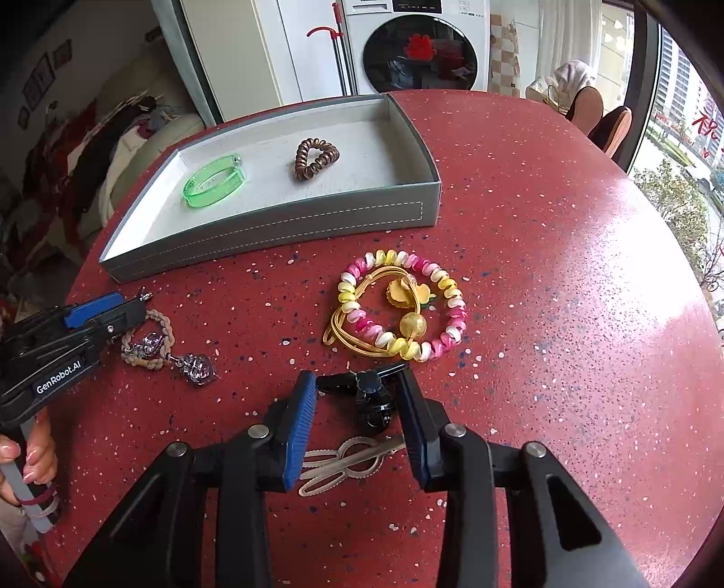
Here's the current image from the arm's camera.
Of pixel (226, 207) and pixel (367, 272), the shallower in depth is pixel (367, 272).
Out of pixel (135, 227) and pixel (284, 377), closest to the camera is pixel (284, 377).
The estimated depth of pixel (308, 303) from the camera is 159 mm.
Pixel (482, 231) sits 170 mm from the camera.
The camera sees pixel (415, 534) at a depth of 90 mm.
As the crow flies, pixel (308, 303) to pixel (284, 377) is 45 mm.
